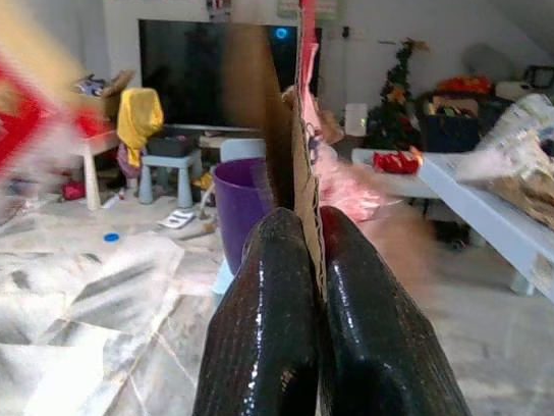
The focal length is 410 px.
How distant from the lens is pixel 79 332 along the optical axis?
1.33m

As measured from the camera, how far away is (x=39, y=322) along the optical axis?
4.468 ft

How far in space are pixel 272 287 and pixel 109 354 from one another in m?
1.36

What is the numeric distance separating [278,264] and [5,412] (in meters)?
1.29

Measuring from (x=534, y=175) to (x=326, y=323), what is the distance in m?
0.63

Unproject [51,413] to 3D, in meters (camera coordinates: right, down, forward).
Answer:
(-0.573, 0.521, 1.050)

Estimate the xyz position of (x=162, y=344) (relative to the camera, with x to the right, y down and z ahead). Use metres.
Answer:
(-0.361, 0.428, 1.307)

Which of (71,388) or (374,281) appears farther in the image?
(71,388)

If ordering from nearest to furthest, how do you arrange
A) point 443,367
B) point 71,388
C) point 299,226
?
point 443,367 < point 299,226 < point 71,388

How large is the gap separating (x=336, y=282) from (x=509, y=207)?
24.05 inches

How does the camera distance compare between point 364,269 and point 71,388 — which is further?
point 71,388

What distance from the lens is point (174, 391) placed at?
3.743 feet

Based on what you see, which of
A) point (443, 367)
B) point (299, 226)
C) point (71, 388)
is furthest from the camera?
point (71, 388)

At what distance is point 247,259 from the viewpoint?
72 millimetres

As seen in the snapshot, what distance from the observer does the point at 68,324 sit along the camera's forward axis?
1.37 meters

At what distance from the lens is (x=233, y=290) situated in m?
0.07

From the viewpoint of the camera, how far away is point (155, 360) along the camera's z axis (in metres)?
1.24

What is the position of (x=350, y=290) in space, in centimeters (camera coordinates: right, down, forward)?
(1.2, 1.3, 6.6)

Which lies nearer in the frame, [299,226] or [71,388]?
[299,226]

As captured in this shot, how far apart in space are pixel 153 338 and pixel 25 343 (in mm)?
385

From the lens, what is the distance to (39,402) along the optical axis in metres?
1.08

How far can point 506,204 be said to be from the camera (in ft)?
1.97

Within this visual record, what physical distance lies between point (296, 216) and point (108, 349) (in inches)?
53.89
